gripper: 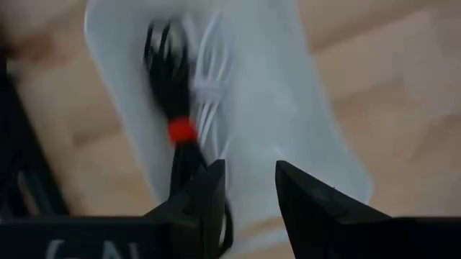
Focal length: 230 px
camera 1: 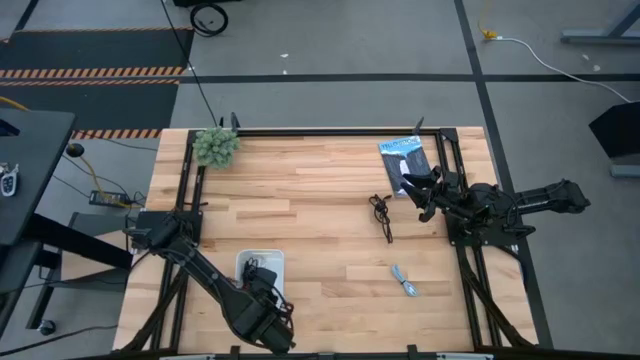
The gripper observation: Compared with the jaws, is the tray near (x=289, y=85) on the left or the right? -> Right
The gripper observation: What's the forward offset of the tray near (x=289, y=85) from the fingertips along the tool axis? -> 12.2 centimeters
